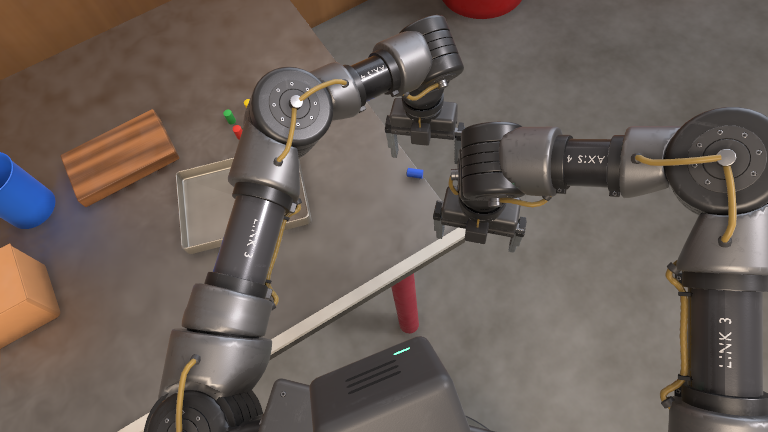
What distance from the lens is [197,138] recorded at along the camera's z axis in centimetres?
133.9

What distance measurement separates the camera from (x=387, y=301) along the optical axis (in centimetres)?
194.9

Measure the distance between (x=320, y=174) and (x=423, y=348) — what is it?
931 mm

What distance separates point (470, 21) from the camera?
8.198 feet

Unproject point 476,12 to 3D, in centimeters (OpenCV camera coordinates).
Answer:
(41.5, -91.2, 247.0)

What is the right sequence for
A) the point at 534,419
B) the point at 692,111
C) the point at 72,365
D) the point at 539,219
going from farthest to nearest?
the point at 692,111
the point at 539,219
the point at 534,419
the point at 72,365

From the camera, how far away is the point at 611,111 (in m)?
2.223

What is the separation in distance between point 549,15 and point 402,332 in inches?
62.17

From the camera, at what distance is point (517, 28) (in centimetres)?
245.7

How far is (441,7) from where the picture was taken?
255.2 centimetres

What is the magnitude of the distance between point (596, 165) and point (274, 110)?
36.3 cm

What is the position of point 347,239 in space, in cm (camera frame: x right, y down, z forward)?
(-7.9, 5.1, 118.6)

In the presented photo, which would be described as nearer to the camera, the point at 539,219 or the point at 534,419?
the point at 534,419

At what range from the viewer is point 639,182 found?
0.544 m

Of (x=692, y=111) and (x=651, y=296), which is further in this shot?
(x=692, y=111)

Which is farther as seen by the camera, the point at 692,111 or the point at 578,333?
the point at 692,111

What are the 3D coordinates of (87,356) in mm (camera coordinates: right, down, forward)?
(-602, 285, 1118)

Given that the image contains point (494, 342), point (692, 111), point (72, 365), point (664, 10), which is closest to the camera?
point (72, 365)

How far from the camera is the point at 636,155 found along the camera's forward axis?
53.6 cm

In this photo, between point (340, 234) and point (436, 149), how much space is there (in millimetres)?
1107

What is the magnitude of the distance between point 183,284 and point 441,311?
0.991 meters

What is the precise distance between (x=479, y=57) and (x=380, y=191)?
139.8 centimetres

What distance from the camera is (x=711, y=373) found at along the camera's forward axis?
19.90 inches
